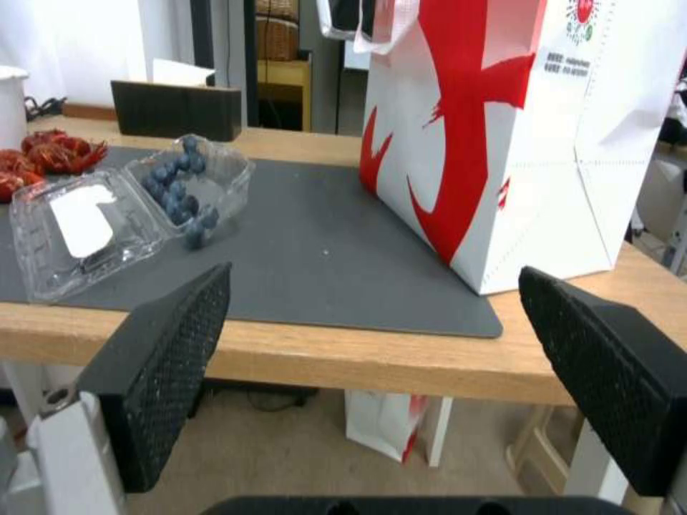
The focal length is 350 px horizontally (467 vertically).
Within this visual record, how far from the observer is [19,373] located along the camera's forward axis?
3.313ft

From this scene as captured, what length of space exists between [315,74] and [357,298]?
2.58 meters

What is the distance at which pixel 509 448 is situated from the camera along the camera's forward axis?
3.787ft

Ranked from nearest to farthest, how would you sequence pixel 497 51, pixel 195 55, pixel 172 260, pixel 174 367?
pixel 174 367
pixel 497 51
pixel 172 260
pixel 195 55

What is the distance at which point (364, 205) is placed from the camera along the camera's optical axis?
1.602 feet

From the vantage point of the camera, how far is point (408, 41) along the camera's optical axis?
14.44 inches

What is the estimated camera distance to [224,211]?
0.37 meters

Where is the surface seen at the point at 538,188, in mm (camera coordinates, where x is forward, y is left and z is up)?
(311, -175, 49)

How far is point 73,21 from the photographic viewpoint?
0.77 meters

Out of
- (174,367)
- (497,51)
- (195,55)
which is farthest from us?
(195,55)

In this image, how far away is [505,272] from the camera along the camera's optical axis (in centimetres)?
32.8

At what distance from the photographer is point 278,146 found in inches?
28.60

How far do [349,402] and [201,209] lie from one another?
0.84m

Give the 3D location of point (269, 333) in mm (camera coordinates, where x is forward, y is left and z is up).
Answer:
(269, 58, -43)

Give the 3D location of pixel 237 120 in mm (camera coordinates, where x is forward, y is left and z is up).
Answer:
(763, 234, 231)

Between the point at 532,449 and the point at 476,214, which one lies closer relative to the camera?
the point at 476,214

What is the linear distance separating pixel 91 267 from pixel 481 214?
13.80 inches

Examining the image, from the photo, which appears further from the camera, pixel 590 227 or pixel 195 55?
pixel 195 55

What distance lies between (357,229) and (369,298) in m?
0.12

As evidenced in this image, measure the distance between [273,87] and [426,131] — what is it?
91.36 inches

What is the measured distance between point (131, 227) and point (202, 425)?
96.9 centimetres

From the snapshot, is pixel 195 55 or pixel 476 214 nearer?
pixel 476 214

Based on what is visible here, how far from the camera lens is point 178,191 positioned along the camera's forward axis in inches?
16.32
